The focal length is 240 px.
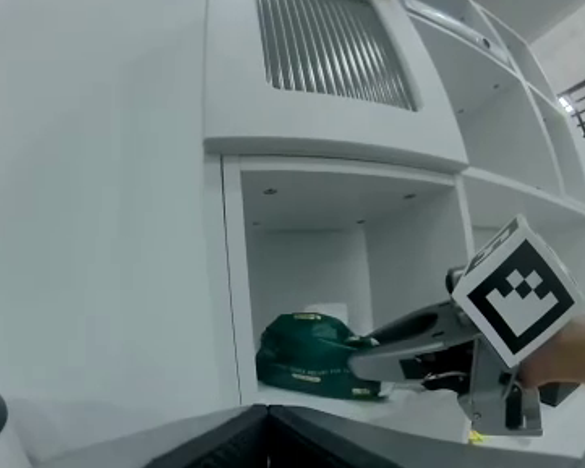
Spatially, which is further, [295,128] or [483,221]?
[483,221]

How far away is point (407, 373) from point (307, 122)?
232 millimetres

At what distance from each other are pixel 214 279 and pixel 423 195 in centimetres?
27.7

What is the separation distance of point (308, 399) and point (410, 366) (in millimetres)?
111

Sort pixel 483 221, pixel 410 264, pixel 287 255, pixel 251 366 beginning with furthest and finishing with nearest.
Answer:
pixel 483 221 → pixel 287 255 → pixel 410 264 → pixel 251 366

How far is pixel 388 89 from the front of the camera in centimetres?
26.8

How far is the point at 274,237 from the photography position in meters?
0.446

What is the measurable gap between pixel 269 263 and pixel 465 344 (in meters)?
0.331

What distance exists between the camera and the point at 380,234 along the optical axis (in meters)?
0.433

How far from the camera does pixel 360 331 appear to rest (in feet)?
1.479

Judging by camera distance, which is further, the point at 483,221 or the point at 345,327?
the point at 483,221

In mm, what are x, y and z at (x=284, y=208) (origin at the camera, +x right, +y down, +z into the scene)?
(-10, -34, 326)

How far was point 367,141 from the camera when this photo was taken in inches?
9.20

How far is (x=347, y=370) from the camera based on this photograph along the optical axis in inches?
8.32

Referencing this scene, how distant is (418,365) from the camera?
0.168 m

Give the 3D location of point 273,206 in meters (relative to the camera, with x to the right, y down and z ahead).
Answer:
(-0.025, -0.036, 0.317)

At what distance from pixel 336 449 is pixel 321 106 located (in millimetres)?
256

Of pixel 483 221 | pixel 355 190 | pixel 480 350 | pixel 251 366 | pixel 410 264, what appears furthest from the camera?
pixel 483 221

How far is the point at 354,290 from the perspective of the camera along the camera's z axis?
462 millimetres

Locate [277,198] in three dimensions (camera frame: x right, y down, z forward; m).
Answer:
(-0.017, -0.042, 0.289)

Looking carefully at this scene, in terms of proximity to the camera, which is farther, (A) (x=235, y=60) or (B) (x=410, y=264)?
(B) (x=410, y=264)

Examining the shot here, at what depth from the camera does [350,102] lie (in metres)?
0.241

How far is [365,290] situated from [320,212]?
0.200 metres
